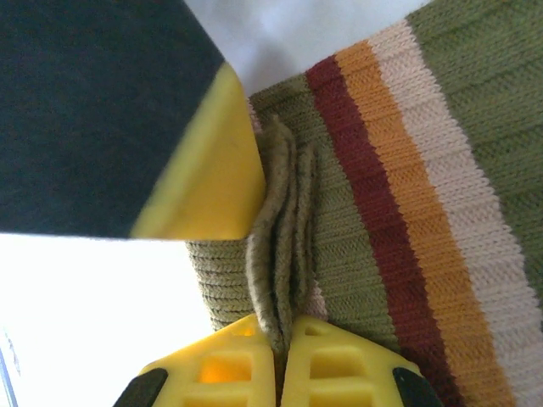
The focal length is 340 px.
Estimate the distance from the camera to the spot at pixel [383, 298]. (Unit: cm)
8.5 cm from the camera.
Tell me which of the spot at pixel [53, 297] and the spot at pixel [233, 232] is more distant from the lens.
I'd go with the spot at pixel [53, 297].
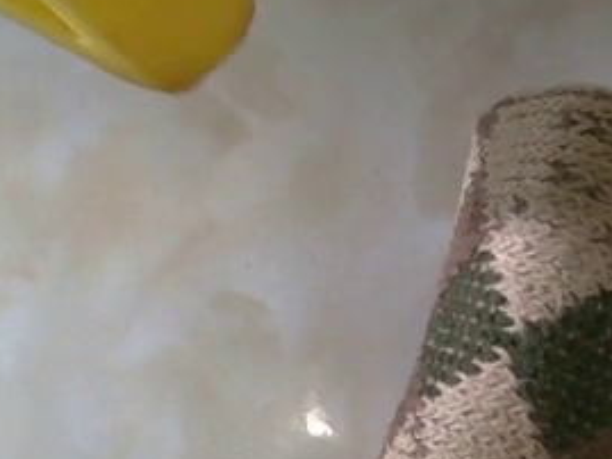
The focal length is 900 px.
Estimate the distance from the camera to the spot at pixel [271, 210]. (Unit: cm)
11.9 cm from the camera.
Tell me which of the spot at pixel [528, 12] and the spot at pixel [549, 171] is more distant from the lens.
I'd go with the spot at pixel [528, 12].
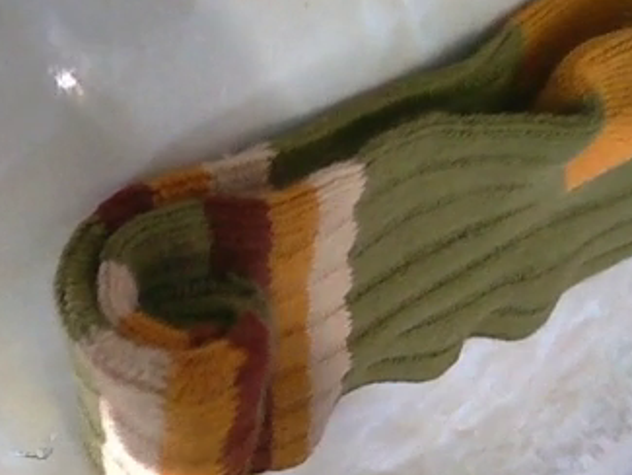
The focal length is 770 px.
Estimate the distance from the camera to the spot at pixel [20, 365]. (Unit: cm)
11.6 cm from the camera.
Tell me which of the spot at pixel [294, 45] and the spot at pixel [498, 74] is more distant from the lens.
I'd go with the spot at pixel [498, 74].
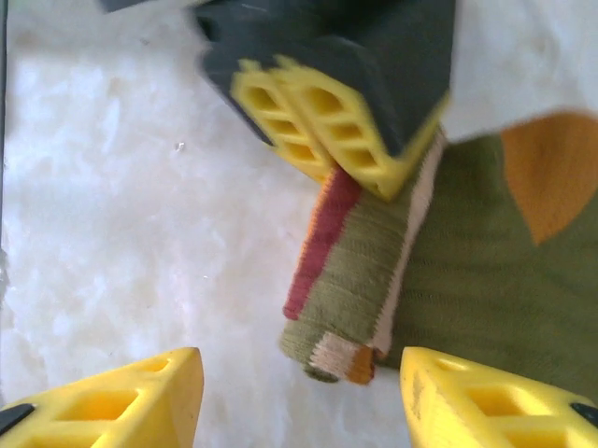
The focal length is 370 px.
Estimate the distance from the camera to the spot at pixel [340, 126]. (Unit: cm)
9.8 cm from the camera.
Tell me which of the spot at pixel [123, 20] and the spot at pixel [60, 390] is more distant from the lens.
I'd go with the spot at pixel [123, 20].
